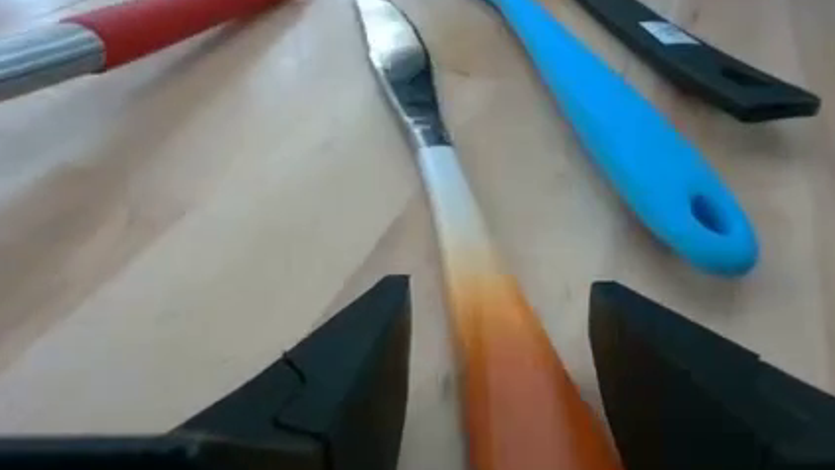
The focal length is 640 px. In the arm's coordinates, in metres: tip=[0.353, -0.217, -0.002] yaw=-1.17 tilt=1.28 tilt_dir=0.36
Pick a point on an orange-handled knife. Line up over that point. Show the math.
Orange-handled knife: at (458, 277)
Spot straight below the gripper: (503, 305)
Gap right in the picture ≈ -0.008 m
Gap up in the picture ≈ 0.007 m
Picture right, in the arm's axes = (cos(yaw), sin(yaw)) = (cos(-1.17), sin(-1.17)) = (0.390, -0.921)
Picture up, in the arm's axes = (-sin(yaw), cos(yaw)) = (0.921, 0.390)
Move = gap right × picture right + gap up × picture up = -0.008 × (0.390, -0.921) + 0.007 × (0.921, 0.390) = (0.003, 0.010) m
New position = tip + move = (0.353, -0.217) + (0.003, 0.010) = (0.356, -0.207) m
Length of the move = √(0.003² + 0.010²) = 0.010 m
Lined up before moving (within 0.02 m)? 0.010 < 0.02, so yes
